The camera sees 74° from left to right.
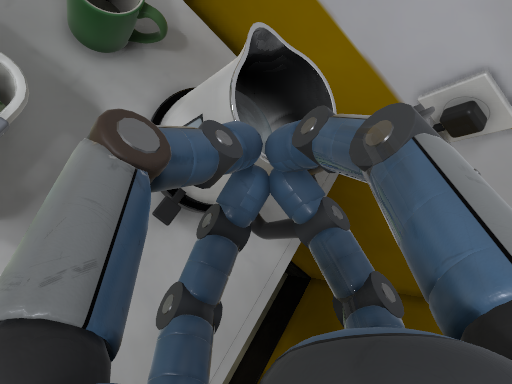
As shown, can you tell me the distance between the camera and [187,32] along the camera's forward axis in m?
0.509

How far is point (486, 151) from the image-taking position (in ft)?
1.496

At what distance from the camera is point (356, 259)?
0.148 m

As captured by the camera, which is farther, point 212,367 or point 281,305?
point 281,305

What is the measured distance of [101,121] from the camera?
89 mm

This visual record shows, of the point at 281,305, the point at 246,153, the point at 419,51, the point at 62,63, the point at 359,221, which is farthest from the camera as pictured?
the point at 281,305

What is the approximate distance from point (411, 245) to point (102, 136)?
7.7 centimetres

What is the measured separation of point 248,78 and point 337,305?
326 mm

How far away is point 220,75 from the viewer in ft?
1.070

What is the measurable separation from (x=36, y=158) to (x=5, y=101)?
6.9 centimetres

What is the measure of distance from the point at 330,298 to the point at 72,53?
1.084m

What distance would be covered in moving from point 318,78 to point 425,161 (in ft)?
0.963

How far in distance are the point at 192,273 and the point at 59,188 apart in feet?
0.280

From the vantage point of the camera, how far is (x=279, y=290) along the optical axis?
1465mm

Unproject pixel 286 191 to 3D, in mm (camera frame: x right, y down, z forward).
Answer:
(14, 0, 162)

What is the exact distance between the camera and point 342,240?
0.152 m

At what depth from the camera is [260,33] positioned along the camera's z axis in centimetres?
32.0

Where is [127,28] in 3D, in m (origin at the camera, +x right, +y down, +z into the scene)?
(-0.152, -0.193, 0.404)

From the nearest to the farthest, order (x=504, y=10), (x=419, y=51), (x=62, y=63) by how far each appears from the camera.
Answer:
(x=504, y=10) < (x=419, y=51) < (x=62, y=63)

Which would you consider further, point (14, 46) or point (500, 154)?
point (500, 154)

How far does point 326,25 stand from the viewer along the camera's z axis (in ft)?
1.417

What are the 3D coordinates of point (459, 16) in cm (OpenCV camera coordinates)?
(20.5, -17.7, 34.5)

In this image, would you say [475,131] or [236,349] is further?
[236,349]
